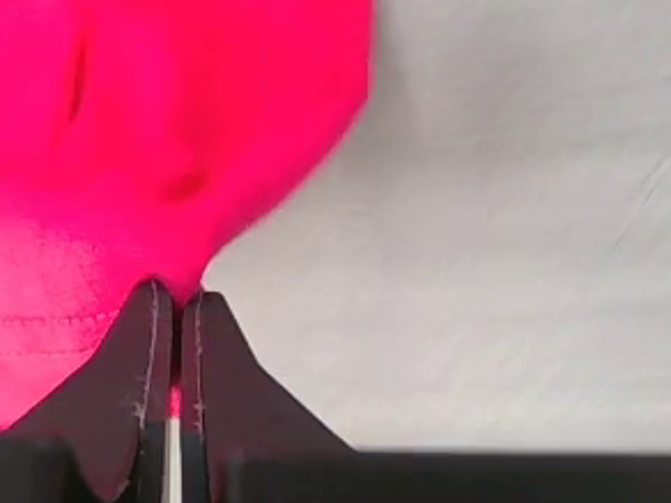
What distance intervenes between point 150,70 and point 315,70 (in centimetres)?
5.1

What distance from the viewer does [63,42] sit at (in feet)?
0.913

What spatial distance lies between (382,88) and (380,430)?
0.353 feet

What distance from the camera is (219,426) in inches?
3.50

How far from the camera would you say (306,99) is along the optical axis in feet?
0.851

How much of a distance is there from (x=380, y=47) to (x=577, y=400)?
117 mm

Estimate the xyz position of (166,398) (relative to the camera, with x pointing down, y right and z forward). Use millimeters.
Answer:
(16, -18, 97)

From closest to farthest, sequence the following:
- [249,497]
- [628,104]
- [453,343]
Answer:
1. [249,497]
2. [628,104]
3. [453,343]

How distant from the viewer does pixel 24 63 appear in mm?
284

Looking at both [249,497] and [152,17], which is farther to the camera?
[152,17]

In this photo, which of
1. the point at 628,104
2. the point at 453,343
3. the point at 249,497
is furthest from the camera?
the point at 453,343

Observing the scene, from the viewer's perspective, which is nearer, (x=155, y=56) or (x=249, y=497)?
(x=249, y=497)

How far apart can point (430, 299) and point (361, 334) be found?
0.081 ft

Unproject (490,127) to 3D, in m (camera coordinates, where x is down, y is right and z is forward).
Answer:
(-0.035, 0.042, 0.259)

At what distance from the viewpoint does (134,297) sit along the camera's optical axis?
0.138 metres

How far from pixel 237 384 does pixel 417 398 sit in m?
0.191

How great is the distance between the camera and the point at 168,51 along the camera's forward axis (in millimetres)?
263

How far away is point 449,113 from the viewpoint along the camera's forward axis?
0.857 feet

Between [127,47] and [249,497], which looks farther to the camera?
[127,47]

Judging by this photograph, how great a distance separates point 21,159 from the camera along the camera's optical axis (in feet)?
0.953

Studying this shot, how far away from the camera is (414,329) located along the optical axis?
281 mm

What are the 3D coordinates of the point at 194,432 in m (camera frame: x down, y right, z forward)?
(0.018, -0.014, 0.088)

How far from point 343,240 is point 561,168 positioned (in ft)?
0.216
